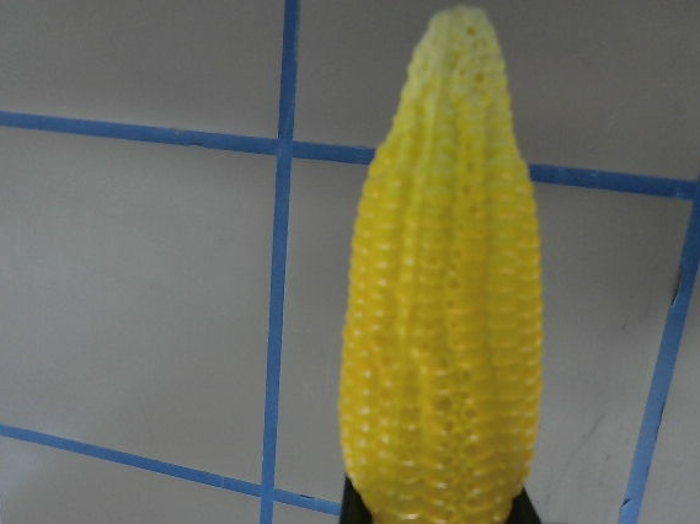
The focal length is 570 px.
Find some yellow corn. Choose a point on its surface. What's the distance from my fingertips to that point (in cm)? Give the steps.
Where the fingertips would meet: pixel (428, 501), depth ~ 16.0 cm
Yellow corn: pixel (439, 380), depth ~ 11.2 cm
Ahead = object depth - fingertip depth = 11.2 - 16.0 = -4.8 cm
Right of the fingertips ~ -0.1 cm
Down from the fingertips ~ -4.1 cm
Straight-line distance = sqrt(ahead**2 + right**2 + down**2) = sqrt((-4.8)**2 + (-0.1)**2 + (-4.1)**2) = 6.3 cm
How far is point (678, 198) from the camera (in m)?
0.303
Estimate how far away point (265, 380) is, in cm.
38.4
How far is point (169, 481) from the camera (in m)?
0.421
